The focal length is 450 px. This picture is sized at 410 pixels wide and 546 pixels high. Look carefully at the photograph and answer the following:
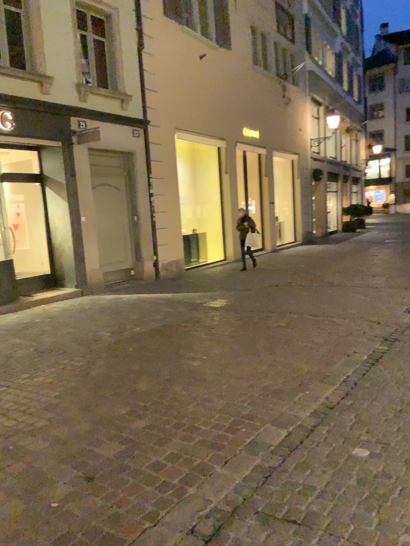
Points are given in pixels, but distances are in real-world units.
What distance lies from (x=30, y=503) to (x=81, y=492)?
244 mm

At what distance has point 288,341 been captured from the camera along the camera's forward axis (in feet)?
15.8

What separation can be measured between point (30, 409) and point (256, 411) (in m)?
1.68

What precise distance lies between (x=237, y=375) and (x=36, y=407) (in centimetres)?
162

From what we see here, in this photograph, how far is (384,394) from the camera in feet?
10.9

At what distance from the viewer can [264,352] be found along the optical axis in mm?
4480

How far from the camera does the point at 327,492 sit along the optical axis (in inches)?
85.4

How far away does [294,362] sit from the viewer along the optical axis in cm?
412

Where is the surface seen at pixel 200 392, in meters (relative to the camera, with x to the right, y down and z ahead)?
(-0.03, 0.98, 3.52)

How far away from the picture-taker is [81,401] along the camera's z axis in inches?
137

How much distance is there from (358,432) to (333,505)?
769 mm

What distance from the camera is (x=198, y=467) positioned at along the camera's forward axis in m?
2.47

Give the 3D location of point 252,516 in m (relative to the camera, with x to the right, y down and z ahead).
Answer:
(0.22, 1.13, 2.05)

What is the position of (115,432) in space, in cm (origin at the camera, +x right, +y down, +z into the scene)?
(-57, 107, 291)

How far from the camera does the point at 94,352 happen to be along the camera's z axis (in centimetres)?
475

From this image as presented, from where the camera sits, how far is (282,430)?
2836 mm
